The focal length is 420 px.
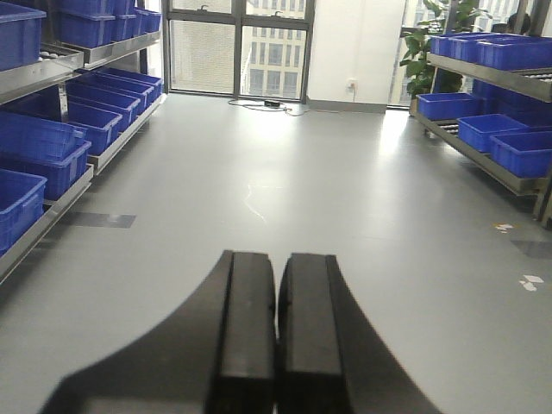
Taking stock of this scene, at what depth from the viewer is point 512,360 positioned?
1378 mm

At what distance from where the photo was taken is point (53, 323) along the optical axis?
1.392 meters

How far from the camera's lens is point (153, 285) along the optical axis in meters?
1.603

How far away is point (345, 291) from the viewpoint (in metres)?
0.107

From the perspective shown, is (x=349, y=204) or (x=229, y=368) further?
(x=349, y=204)

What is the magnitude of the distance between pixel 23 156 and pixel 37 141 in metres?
0.083

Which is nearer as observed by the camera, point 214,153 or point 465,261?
point 465,261

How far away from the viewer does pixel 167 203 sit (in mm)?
2209

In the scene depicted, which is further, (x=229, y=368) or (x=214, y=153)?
(x=214, y=153)

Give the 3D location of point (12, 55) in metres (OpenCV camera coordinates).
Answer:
(-0.847, -0.433, 1.400)

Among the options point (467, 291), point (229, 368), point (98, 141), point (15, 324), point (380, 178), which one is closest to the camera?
point (229, 368)

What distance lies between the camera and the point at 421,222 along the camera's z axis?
219.5 centimetres

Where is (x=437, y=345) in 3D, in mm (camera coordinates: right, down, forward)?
(560, 528, 1417)

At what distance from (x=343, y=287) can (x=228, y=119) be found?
380.9 cm

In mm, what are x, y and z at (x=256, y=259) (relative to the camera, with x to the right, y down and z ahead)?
(-3, 19, 113)

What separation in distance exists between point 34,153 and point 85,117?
0.672 metres

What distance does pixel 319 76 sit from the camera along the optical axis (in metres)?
4.466

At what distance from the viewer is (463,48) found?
293.4 cm

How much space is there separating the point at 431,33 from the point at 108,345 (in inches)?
163.88

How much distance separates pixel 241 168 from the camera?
2.708 m

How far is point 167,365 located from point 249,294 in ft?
0.101

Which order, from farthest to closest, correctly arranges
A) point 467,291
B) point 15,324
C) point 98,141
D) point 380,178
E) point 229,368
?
point 380,178 > point 98,141 > point 467,291 > point 15,324 > point 229,368

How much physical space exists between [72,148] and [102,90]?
42.41 inches
